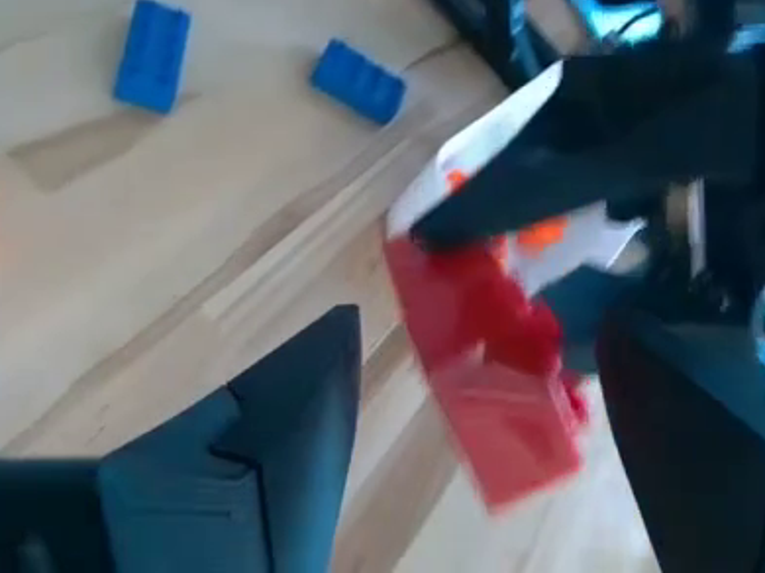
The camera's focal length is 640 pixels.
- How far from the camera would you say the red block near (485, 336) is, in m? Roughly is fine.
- Maybe 0.14 metres.
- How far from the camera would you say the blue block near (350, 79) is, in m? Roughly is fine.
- Maybe 0.45 metres.
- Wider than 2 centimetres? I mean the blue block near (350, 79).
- yes
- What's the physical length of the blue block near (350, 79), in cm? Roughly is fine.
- Approximately 6 centimetres.
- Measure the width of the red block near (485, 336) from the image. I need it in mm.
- I'd say 32 millimetres.
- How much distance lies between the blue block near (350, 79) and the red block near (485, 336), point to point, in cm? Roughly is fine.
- Estimated: 33 centimetres.
